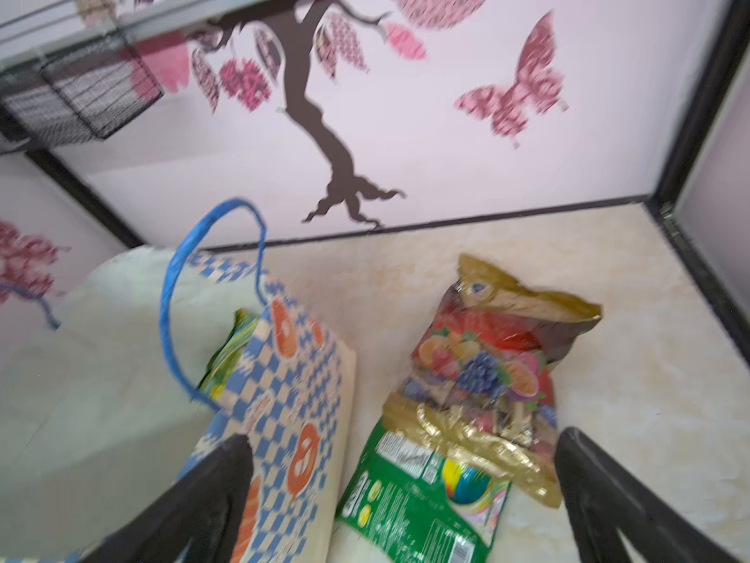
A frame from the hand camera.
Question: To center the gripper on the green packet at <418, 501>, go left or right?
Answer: right

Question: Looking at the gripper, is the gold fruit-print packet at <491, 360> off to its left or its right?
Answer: right

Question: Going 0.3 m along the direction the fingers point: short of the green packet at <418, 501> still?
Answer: no

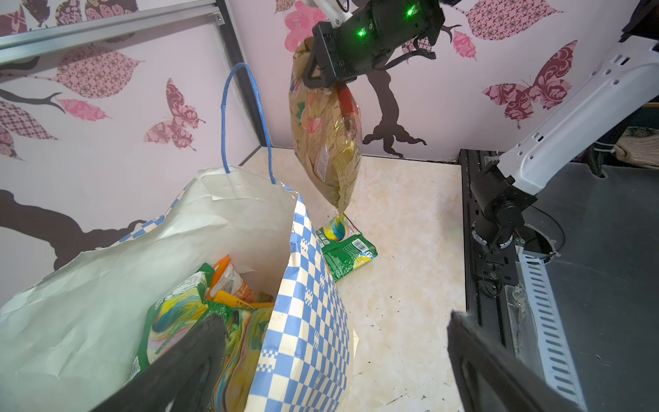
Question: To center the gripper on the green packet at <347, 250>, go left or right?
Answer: right

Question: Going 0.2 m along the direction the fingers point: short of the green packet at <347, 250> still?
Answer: yes

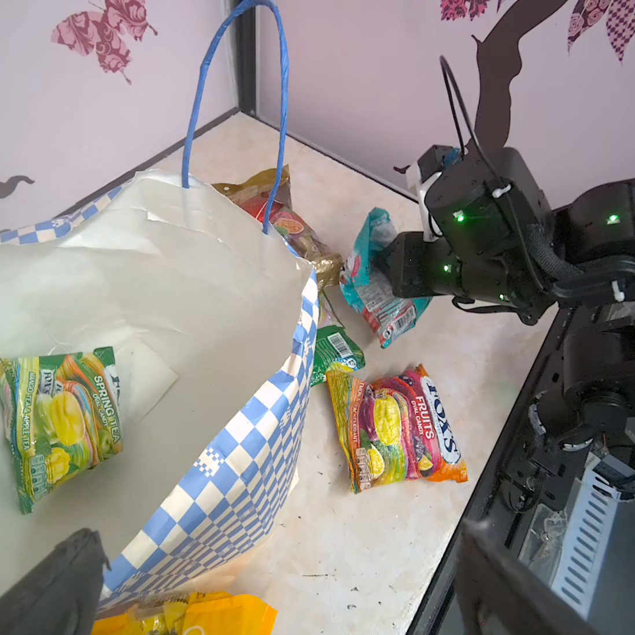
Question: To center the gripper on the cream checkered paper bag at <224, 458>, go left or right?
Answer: left

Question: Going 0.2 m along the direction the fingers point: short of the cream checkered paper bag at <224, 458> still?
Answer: no

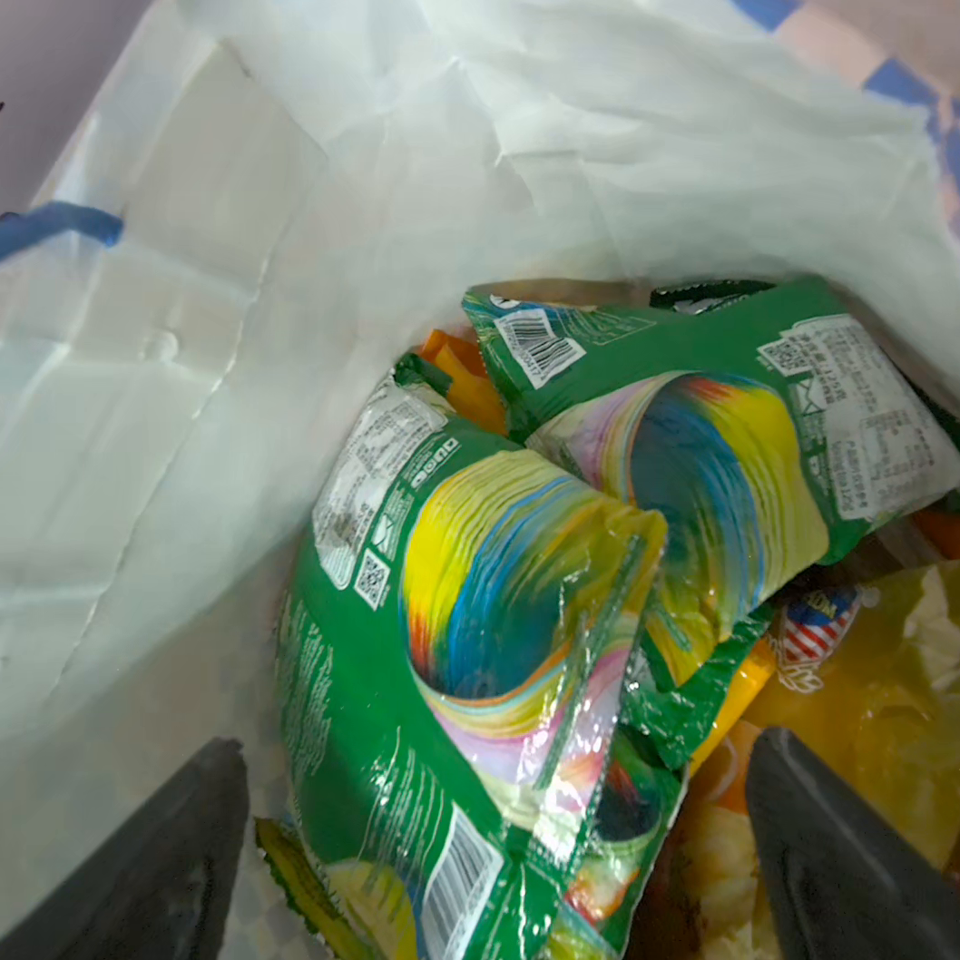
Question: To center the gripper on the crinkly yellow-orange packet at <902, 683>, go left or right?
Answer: right

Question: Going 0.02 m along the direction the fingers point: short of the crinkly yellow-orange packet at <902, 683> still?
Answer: yes

